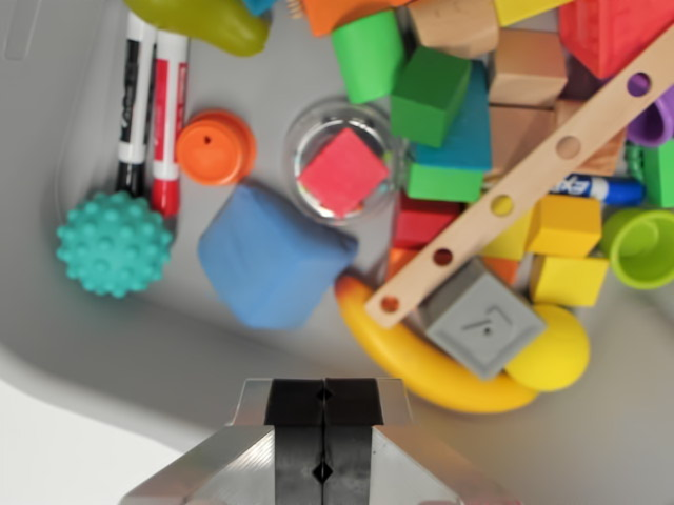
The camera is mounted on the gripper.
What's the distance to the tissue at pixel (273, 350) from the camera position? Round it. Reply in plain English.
I can't spot any tissue.

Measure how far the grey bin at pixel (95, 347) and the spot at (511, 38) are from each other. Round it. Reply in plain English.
I'd say 33cm.

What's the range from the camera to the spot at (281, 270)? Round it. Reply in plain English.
34cm from the camera.

